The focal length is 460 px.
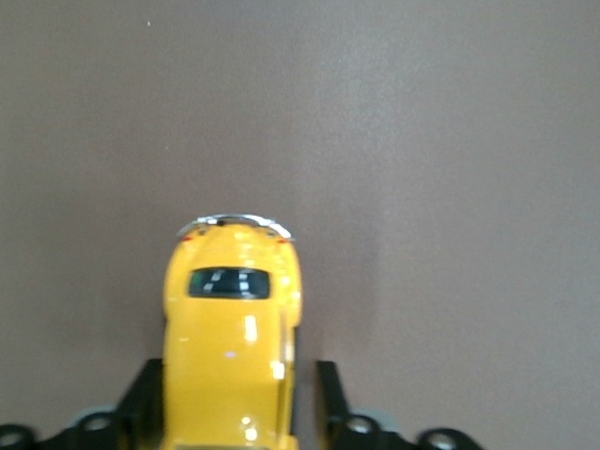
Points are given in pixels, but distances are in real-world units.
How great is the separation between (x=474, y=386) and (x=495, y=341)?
1.9cm

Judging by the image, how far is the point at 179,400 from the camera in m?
0.129

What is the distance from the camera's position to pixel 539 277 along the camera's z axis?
0.181 meters

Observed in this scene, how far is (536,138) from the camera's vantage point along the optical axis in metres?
0.186

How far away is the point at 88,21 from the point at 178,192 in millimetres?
78

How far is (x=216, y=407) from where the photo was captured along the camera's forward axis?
128mm

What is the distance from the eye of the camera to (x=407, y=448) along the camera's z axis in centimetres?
11.4

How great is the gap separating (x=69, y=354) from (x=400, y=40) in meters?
0.176

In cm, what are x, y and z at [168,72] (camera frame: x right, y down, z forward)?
(-5.2, -6.0, 17.4)

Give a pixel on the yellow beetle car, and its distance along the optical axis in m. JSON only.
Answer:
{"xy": [230, 348], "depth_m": 0.130}

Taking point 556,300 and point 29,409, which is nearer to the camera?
point 29,409

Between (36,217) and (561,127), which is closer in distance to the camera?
(36,217)

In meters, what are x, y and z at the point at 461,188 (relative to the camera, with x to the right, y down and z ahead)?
(0.063, -0.015, 0.181)

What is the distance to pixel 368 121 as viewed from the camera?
0.180 meters

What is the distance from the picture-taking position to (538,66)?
0.618ft

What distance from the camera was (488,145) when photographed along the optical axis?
0.602ft
